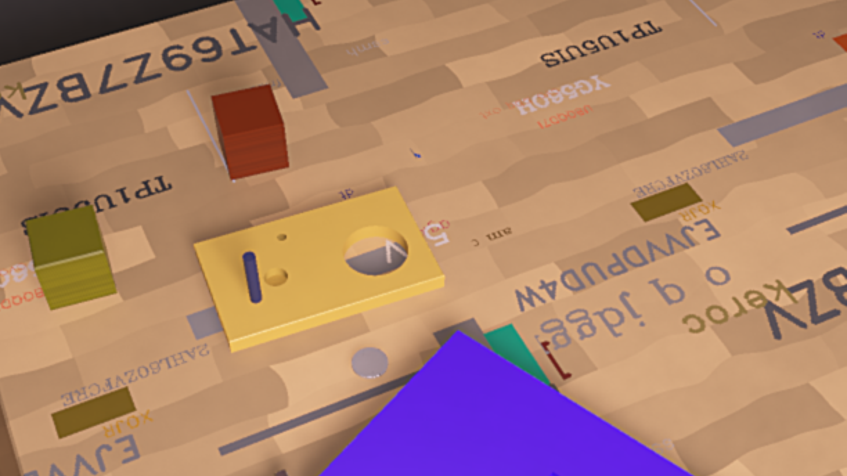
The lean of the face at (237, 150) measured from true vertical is 0°.
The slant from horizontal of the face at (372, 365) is 0°.
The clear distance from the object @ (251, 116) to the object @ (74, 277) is 96mm.
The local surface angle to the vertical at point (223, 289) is 90°.
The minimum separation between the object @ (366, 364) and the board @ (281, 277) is 28mm.
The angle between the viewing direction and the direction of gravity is 41°.
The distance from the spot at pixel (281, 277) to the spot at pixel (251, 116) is 117mm.
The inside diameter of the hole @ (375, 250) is 42mm.
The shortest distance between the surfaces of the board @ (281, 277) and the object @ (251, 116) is 53mm.
